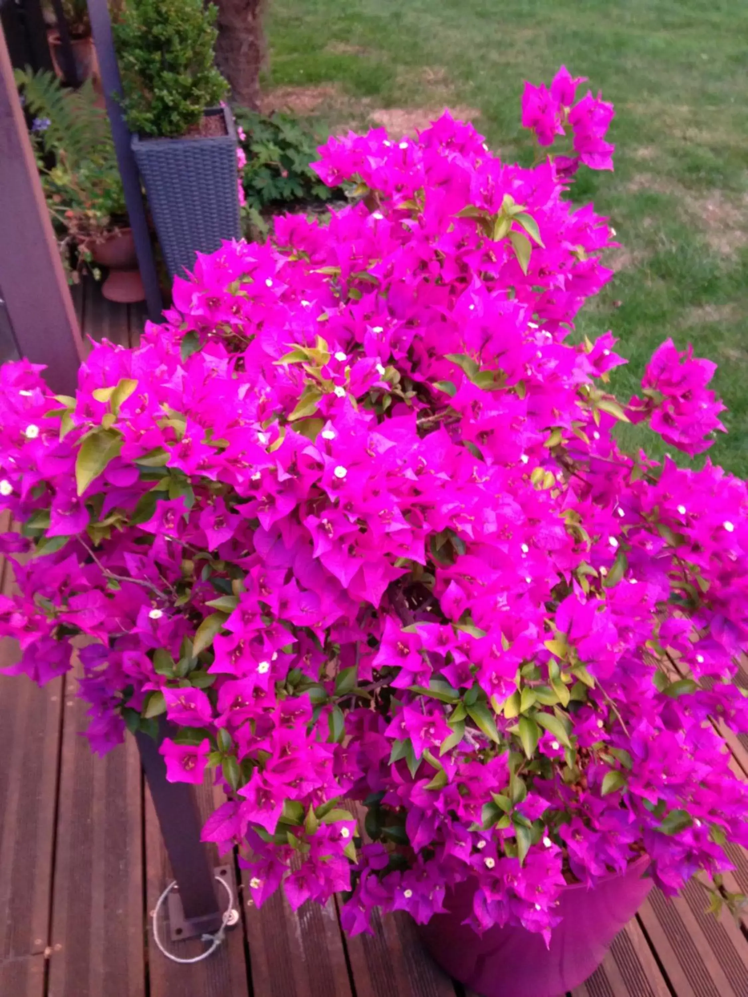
Measured from the camera, the potted plant at (x=82, y=183) is 9 feet away.
Measured from the camera, the dark wooden post at (x=182, y=838) is 6 feet away.
Measured from the camera, the white cable at (x=203, y=937) is 6 feet away.
Measured from the camera, the grey woven planter at (x=190, y=191) is 9 feet away.
Measured from the camera, the terracotta pot at (x=120, y=266) is 9 feet away.
Measured from the camera, the spot at (x=491, y=413) is 5 feet away.
Looking through the camera, the spot at (x=536, y=387) is about 5 feet away.
